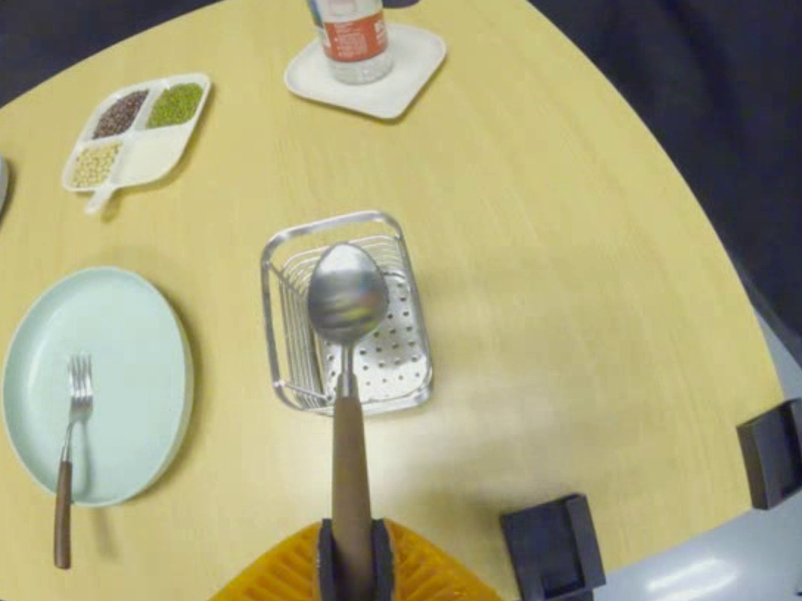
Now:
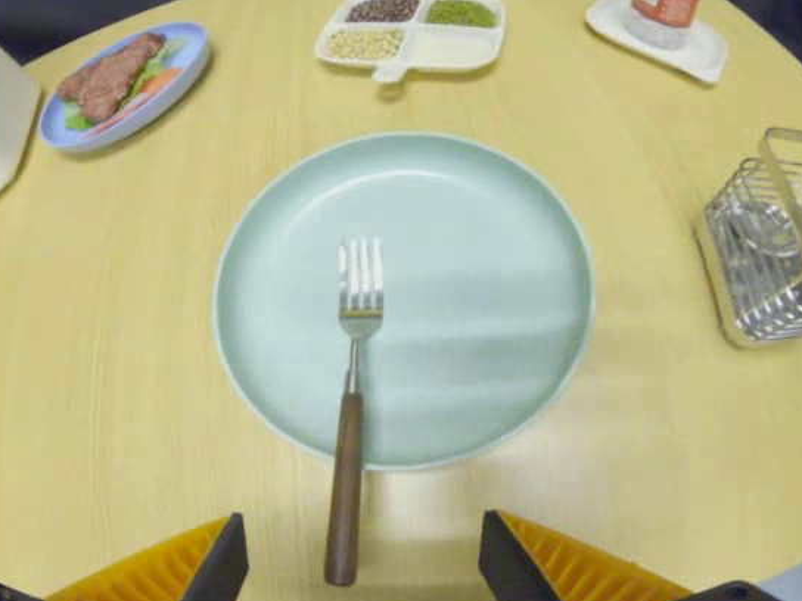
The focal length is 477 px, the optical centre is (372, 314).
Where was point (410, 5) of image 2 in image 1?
[139, 104]
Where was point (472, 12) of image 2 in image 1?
[183, 101]
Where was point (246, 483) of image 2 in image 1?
[49, 514]
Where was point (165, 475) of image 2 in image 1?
[15, 509]
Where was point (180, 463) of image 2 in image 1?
[19, 502]
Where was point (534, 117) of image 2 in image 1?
[202, 214]
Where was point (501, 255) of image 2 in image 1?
[150, 357]
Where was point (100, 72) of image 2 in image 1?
out of view
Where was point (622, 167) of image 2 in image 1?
[264, 251]
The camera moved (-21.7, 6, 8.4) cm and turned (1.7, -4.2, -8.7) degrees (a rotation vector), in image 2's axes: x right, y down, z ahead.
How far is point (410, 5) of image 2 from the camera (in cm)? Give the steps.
Match in image 1: (139, 104)
Lens distortion: too large to triangulate
Depth ≈ 36.4 cm
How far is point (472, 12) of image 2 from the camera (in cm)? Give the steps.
Match in image 1: (183, 101)
Lens distortion: too large to triangulate
Depth ≈ 34.8 cm
